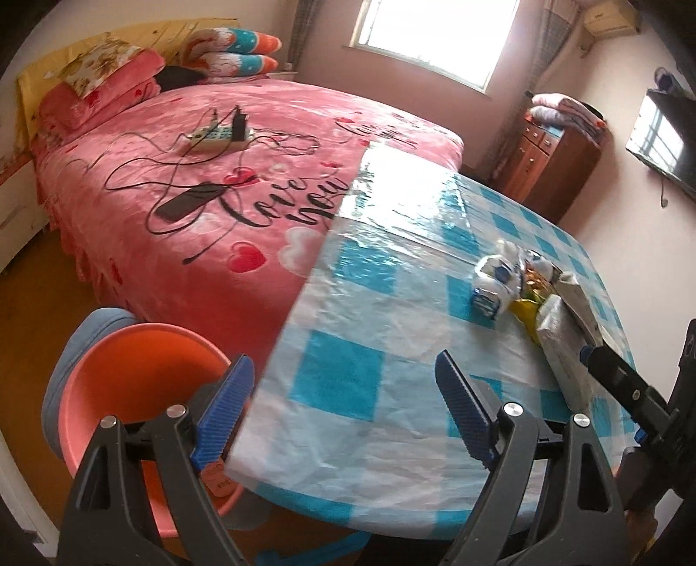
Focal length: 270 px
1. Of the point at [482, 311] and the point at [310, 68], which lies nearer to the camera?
The point at [482, 311]
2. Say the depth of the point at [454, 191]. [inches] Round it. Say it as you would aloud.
Seventeen inches
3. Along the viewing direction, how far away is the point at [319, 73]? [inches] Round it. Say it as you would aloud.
Eighty-six inches
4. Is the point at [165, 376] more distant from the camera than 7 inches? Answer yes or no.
Yes
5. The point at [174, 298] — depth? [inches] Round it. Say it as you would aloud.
Twelve inches
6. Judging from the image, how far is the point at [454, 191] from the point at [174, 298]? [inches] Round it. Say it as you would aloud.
Nineteen inches
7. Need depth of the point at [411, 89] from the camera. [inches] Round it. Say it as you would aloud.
Eighty inches
